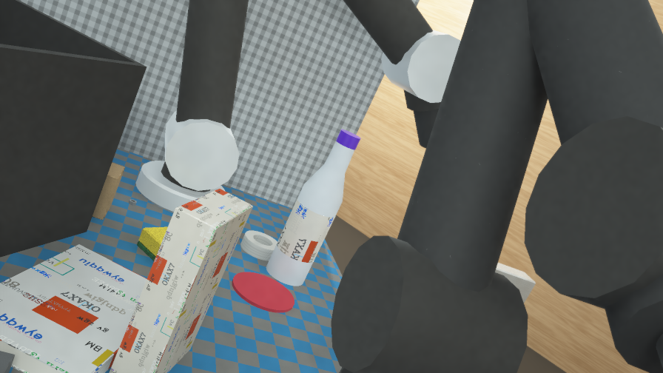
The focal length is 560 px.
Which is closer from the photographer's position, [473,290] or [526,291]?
[473,290]

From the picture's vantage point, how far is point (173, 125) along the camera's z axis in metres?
0.872

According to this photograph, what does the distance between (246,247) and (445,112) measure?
481 millimetres

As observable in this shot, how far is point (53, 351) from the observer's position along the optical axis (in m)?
0.460

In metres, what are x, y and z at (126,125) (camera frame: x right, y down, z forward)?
(-0.371, -0.111, 1.023)

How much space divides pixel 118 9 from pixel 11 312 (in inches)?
24.81

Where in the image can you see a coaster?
(263, 292)

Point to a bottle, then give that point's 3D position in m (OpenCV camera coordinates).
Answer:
(312, 214), at (-0.026, 0.039, 0.780)

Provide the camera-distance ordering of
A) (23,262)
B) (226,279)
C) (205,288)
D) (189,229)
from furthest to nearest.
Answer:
(226,279) → (23,262) → (205,288) → (189,229)

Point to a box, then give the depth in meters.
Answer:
[182, 283], 0.458 meters

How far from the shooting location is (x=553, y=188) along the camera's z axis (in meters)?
0.348

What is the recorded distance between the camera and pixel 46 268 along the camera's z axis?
0.561 metres

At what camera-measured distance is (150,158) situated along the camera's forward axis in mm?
1052

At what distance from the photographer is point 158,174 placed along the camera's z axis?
88.7cm

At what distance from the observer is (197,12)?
804 mm

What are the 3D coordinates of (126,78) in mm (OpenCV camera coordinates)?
(-226, -120, 621)

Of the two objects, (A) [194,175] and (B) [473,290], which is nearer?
(B) [473,290]

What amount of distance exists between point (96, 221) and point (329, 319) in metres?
0.333

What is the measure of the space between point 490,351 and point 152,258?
44.9cm

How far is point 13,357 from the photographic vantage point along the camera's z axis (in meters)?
0.436
